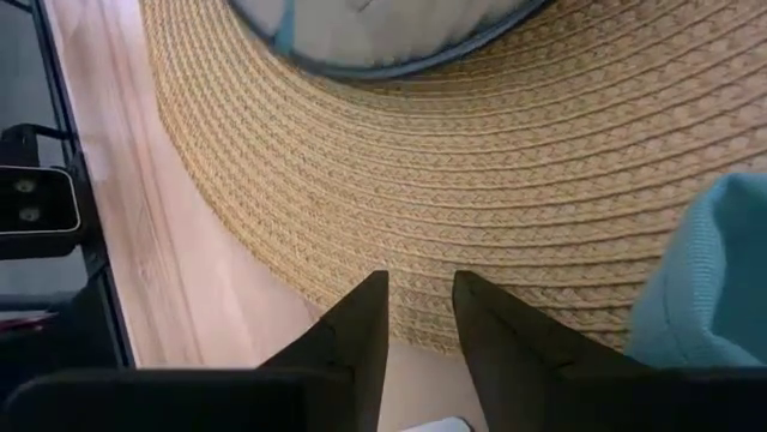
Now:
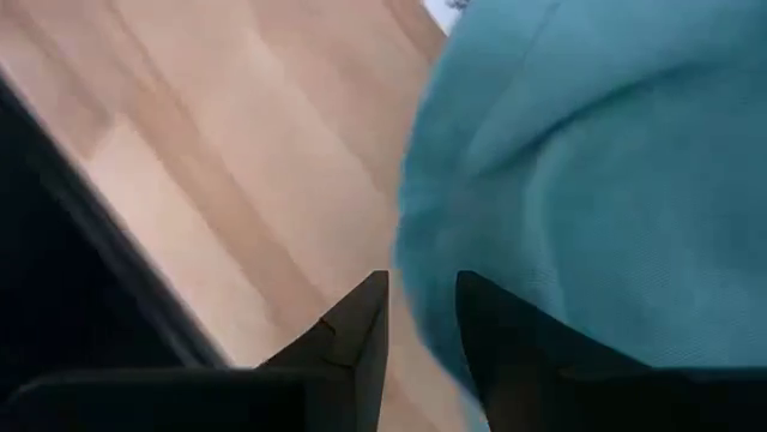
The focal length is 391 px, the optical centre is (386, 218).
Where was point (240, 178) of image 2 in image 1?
out of view
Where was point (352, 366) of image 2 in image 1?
on the gripper
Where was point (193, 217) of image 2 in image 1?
out of view
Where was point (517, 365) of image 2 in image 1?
on the gripper
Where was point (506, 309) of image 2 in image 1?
on the gripper
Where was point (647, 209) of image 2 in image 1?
out of view
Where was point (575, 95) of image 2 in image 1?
out of view
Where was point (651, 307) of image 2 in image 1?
out of view
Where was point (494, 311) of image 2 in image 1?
on the gripper
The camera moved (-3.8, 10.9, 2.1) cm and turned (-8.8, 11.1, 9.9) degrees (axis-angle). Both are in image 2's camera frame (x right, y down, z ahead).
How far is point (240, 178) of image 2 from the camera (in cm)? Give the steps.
Same point in image 1: out of view, so can't triangulate
Estimated depth: about 12.5 cm
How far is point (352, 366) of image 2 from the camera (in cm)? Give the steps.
Same point in image 1: it moves with the camera, so can't triangulate
Estimated depth: about 5.7 cm
